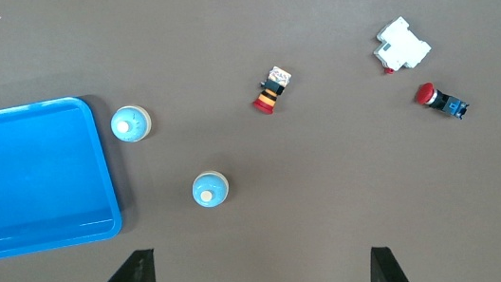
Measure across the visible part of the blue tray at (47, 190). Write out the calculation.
Physical size ≈ 26.4 cm
Edges: (27, 105), (52, 248)
Apparent size = sqrt((52 - 27)^2 + (248 - 105)^2) = 145 px
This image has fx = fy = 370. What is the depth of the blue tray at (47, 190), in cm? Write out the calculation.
Distance from the camera = focal length * physical size / apparent size = 370 * 26.4 / 145 = 67.4 cm
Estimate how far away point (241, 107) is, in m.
0.648
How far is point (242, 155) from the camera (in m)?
0.663
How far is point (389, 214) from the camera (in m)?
0.680
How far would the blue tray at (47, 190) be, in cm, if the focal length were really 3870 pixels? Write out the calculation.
Distance from the camera = focal length * physical size / apparent size = 3870 * 26.4 / 145 = 704.6 cm
